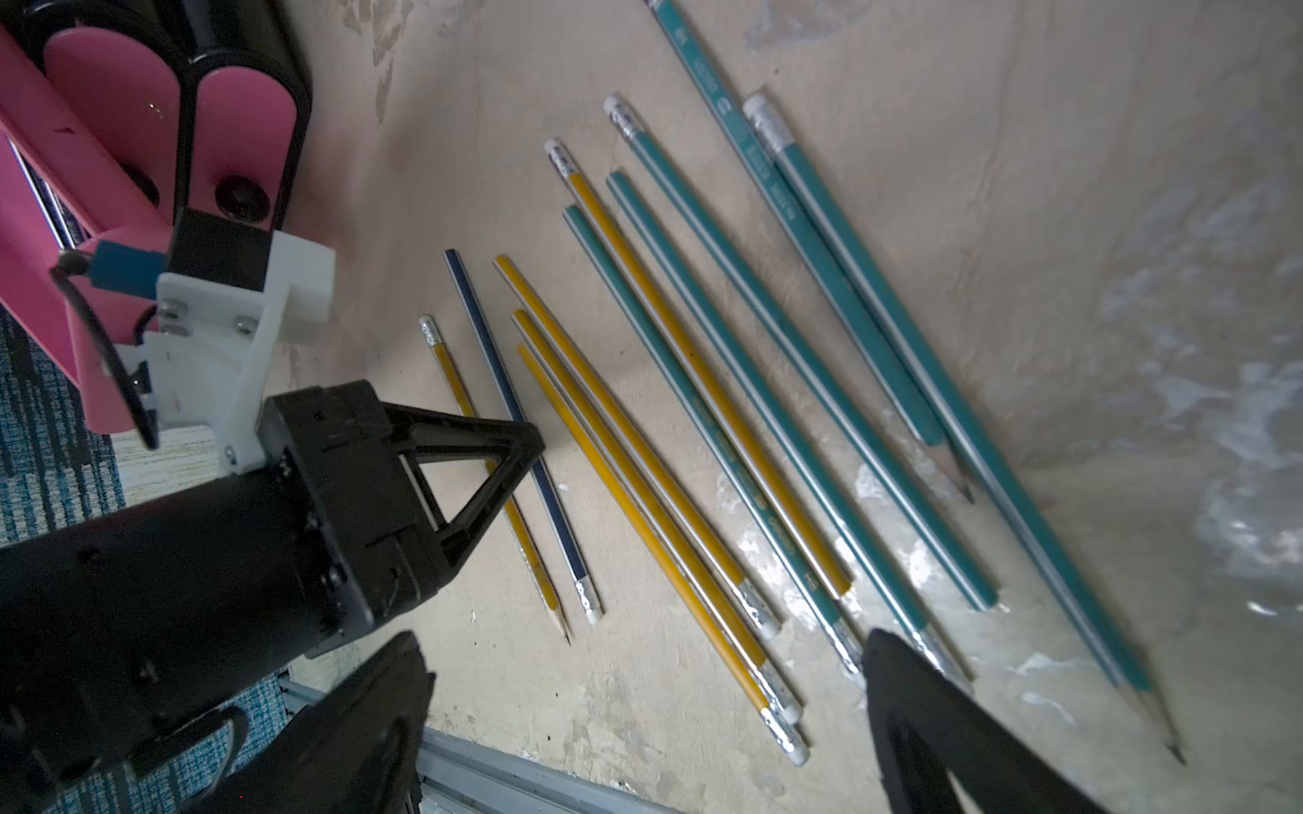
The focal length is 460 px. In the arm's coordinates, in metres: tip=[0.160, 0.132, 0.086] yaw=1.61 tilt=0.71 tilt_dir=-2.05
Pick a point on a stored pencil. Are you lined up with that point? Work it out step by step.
Stored pencil: pixel (784, 733)
Going straight down, the gripper lands at: (774, 545)
Error right in the image ≈ 0.004 m
Error up in the image ≈ -0.064 m
Image right, in the arm's axes = (cos(yaw), sin(yaw)) = (cos(1.61), sin(1.61)) = (-0.039, 0.999)
Image up, in the arm's axes = (-sin(yaw), cos(yaw)) = (-0.999, -0.039)
Move = error right × image right + error up × image up = 0.004 × (-0.039, 0.999) + (-0.064) × (-0.999, -0.039) = (0.064, 0.006) m
New position = tip + move = (0.160, 0.132) + (0.064, 0.006) = (0.224, 0.138) m
Length of the move = √(0.064² + 0.006²) = 0.064 m
Lined up (within 0.02 m)? 0.064 ≥ 0.02, so no
